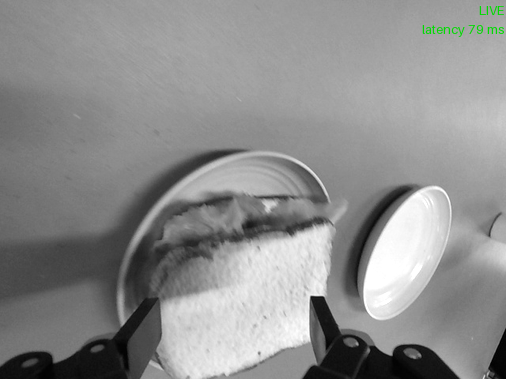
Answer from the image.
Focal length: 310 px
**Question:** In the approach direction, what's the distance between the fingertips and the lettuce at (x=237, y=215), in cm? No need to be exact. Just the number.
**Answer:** 6

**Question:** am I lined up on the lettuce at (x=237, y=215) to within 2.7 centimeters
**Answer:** no

